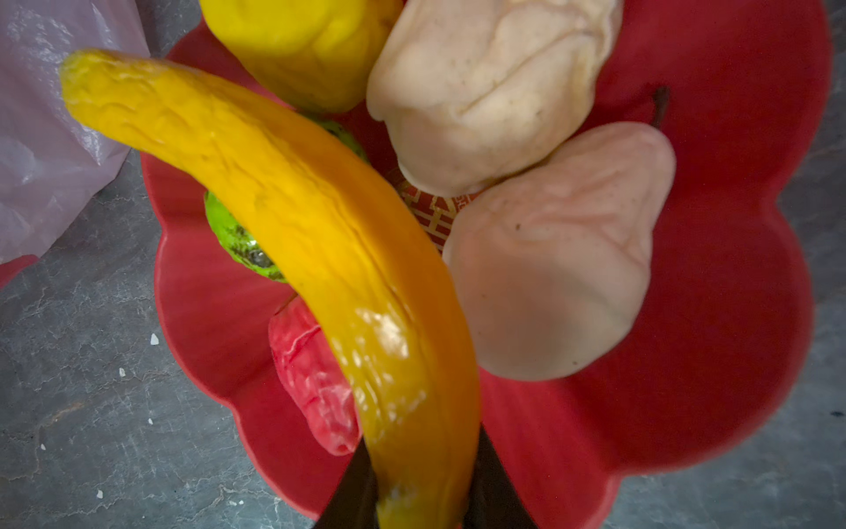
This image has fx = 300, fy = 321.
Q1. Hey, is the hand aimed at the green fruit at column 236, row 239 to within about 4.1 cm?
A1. No

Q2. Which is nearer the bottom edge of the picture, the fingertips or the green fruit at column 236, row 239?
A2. The fingertips

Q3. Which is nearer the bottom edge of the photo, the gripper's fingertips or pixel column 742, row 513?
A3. Pixel column 742, row 513

